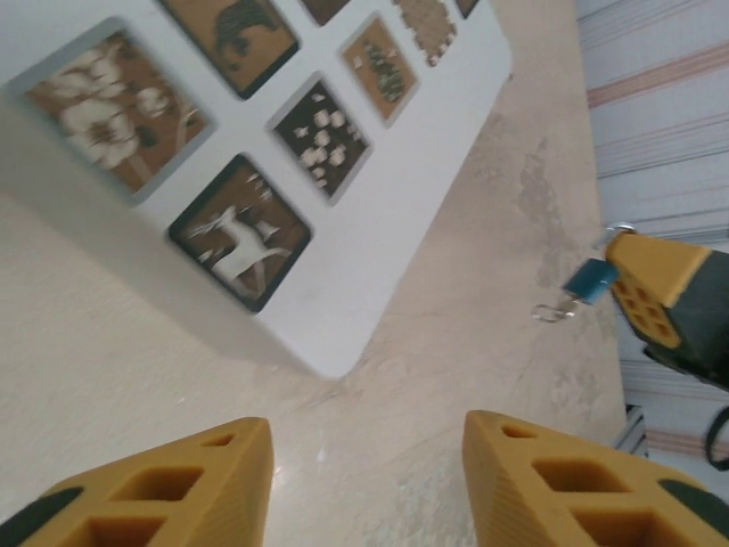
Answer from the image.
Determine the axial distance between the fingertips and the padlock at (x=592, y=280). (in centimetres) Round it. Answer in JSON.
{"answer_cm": 15}
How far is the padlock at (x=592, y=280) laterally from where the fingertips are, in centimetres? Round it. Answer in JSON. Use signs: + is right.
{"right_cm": 13}
